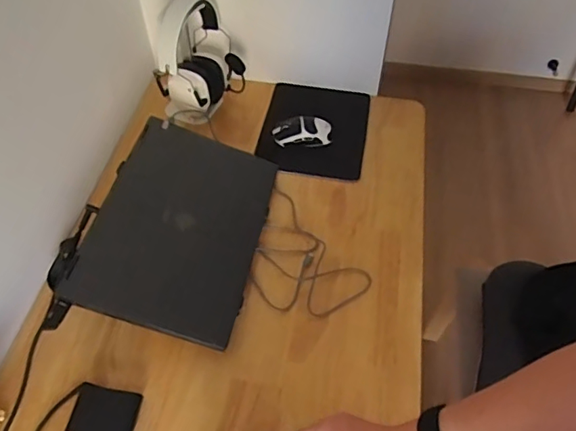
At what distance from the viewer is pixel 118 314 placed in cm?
71.6

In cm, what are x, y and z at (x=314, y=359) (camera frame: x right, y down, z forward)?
(3.9, 21.5, 76.5)

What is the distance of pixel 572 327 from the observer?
2.951ft

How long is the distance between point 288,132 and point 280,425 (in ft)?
1.770

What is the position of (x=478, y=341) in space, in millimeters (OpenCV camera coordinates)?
(422, 279, 1136)

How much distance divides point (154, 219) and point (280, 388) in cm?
32.8

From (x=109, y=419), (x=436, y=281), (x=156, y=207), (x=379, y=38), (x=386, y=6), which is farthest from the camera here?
(x=436, y=281)

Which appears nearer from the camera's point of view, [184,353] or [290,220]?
[184,353]

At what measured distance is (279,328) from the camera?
78.5 centimetres

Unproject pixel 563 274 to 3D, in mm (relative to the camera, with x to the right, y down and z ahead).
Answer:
(534, 114, 992)

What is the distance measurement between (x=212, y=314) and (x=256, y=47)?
72.8cm

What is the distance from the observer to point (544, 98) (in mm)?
2426

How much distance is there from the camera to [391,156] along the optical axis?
1007 millimetres

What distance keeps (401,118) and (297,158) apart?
0.243 metres

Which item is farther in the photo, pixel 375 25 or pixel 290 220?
pixel 375 25

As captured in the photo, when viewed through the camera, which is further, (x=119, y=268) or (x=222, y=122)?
(x=222, y=122)

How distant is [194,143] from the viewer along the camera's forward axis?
3.015 feet

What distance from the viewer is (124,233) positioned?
78.1 cm

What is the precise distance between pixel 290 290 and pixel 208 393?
199 mm

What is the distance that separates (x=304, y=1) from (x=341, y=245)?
1.734 feet

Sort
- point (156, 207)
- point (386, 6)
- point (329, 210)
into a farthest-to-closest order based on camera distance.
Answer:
1. point (386, 6)
2. point (329, 210)
3. point (156, 207)

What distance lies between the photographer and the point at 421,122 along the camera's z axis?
1.071 metres

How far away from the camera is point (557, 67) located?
243.1cm
